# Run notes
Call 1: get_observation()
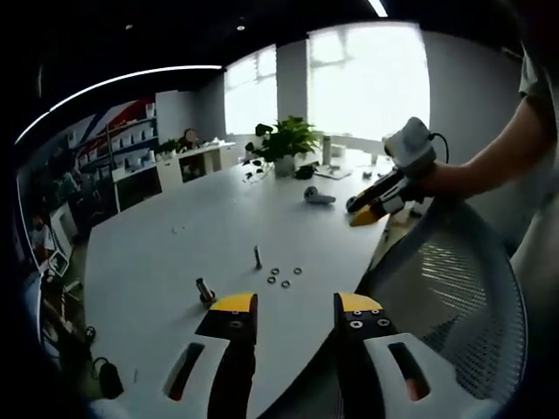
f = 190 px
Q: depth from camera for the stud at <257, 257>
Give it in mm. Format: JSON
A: {"value_mm": 401}
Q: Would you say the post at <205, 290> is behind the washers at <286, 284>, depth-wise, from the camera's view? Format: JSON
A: {"value": false}
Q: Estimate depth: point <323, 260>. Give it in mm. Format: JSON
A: {"value_mm": 432}
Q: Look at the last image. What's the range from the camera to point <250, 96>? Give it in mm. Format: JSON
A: {"value_mm": 3143}
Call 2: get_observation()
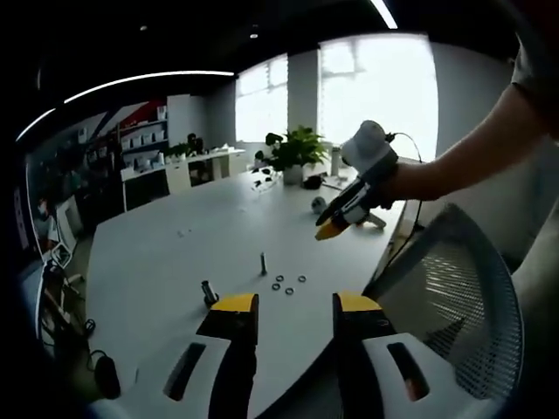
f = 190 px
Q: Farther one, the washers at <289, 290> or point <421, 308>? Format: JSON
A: {"value": "point <421, 308>"}
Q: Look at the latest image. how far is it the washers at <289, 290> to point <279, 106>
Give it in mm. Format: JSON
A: {"value_mm": 3430}
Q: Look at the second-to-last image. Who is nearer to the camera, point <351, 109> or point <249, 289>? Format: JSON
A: {"value": "point <249, 289>"}
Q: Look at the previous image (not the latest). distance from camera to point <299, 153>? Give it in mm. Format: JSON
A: {"value_mm": 968}
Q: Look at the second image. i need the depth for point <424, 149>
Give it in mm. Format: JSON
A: {"value_mm": 1767}
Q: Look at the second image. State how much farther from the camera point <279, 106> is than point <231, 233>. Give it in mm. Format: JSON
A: {"value_mm": 2446}
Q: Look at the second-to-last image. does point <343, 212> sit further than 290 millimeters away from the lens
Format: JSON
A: {"value": true}
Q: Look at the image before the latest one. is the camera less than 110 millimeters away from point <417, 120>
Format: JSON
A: {"value": false}
